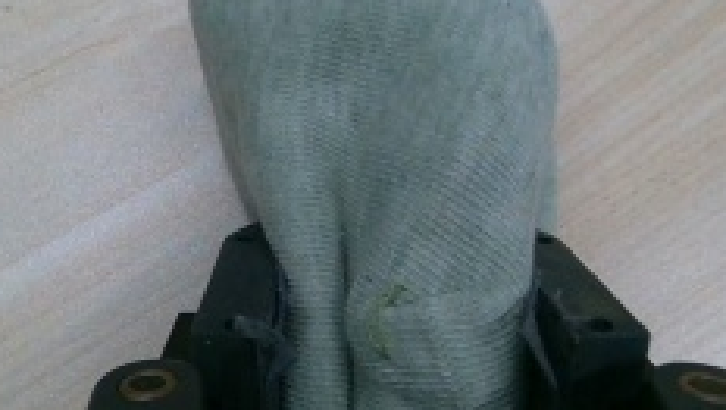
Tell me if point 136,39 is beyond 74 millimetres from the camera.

yep

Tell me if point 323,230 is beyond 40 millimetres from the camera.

yep

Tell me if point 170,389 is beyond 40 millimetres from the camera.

yep

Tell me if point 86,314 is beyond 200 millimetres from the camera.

nope

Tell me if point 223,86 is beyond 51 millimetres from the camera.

yep

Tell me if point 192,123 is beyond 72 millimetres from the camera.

yep

